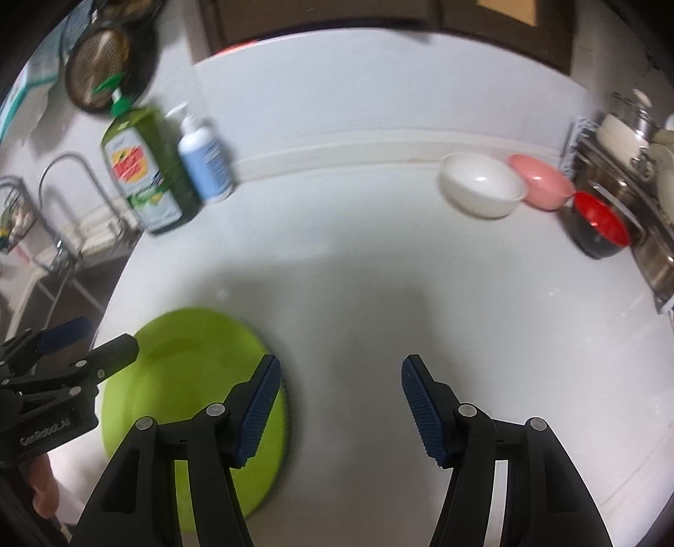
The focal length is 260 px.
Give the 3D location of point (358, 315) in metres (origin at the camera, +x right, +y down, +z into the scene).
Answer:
(0.017, 0.025, 0.241)

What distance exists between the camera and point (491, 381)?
7.44 inches

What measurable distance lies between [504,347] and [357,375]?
5.56 inches

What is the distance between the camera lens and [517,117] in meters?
0.324

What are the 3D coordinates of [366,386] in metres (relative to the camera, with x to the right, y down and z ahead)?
(0.021, 0.080, 0.201)

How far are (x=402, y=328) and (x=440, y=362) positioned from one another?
1.85 inches

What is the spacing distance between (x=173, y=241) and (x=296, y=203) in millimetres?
206

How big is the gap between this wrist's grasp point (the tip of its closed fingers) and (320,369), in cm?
9.2

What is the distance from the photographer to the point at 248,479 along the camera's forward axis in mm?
145

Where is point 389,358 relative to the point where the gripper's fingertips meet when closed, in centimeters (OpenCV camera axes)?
(4.0, 2.3, 8.5)

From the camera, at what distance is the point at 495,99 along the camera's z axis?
0.996ft

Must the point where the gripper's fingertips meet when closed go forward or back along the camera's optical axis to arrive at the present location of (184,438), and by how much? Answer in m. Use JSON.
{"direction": "back", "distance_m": 0.066}

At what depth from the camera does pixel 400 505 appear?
0.460 feet

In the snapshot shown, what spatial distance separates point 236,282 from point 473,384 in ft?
0.864

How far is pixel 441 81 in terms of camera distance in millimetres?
294

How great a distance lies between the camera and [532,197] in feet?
0.994

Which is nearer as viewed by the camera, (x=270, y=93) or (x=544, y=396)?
(x=544, y=396)

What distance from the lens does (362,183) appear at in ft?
1.227

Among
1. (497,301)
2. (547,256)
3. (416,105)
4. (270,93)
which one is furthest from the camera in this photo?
(416,105)

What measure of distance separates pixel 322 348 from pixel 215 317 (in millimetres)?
106

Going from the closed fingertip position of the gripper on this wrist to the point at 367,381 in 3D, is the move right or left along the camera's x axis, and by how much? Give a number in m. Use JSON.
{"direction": "right", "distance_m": 0.021}

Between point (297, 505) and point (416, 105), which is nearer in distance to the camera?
point (297, 505)

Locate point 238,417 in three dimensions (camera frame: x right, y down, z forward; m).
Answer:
(-0.033, 0.042, 0.073)

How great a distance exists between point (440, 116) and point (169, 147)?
0.436 metres

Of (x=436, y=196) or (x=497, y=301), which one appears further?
(x=436, y=196)

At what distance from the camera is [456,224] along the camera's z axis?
0.306 metres

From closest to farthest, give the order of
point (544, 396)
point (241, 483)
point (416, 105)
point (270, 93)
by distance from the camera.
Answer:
1. point (241, 483)
2. point (544, 396)
3. point (270, 93)
4. point (416, 105)
